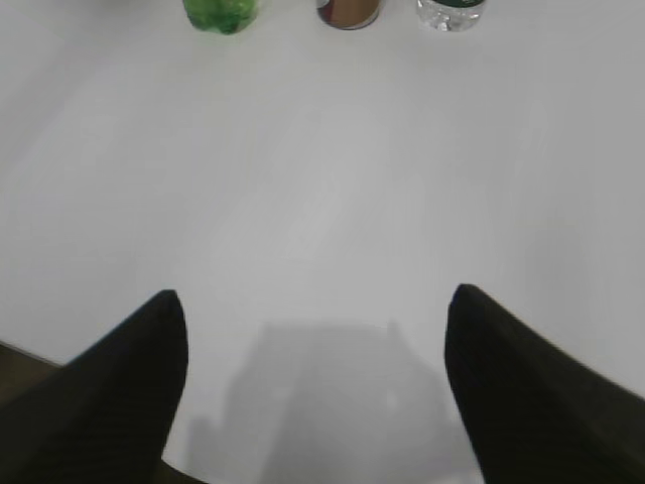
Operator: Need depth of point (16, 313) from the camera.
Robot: 26.1 centimetres
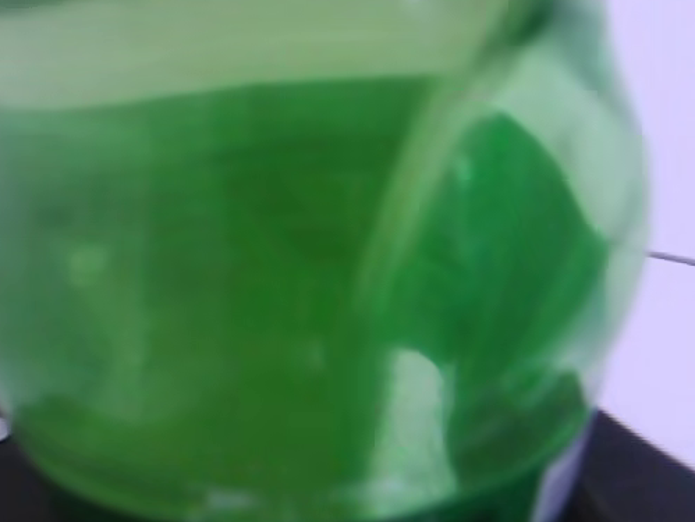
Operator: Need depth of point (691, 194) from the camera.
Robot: 34.0 centimetres
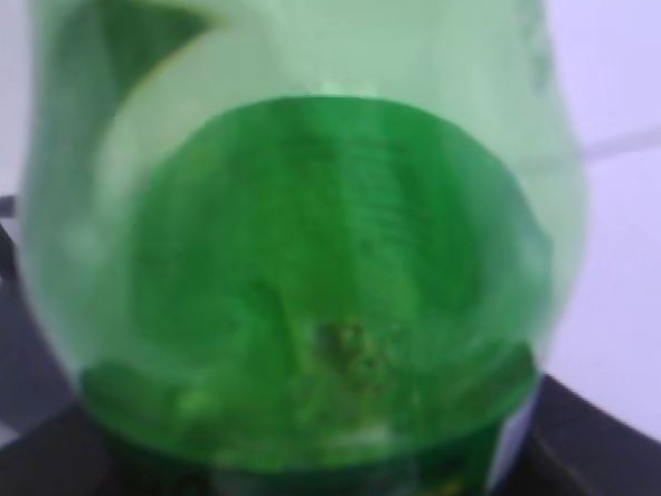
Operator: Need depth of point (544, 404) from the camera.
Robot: 7.9 centimetres
